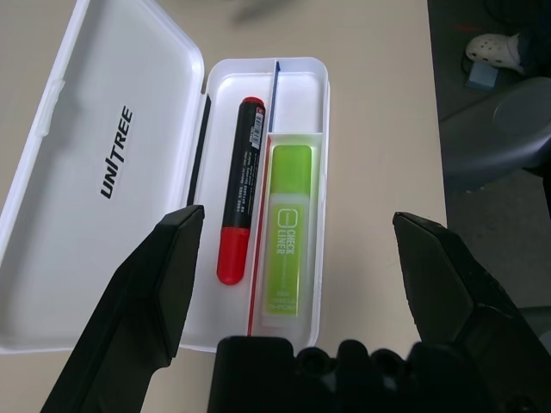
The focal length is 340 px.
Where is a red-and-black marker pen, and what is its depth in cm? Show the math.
Pixel: (239, 192)
Endpoints: (228, 285), (253, 97)
Size in the image = sqrt((253 - 228)**2 + (285 - 97)**2) = 190 px
True size ~ 12.5 cm
Depth = focal length * true size / size in the image = 340 * 12.5 / 190 = 22.4 cm
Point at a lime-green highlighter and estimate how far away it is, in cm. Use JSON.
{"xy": [286, 235], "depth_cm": 19.9}
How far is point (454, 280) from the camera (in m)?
0.081
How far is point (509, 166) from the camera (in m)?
0.361
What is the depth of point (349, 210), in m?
0.213
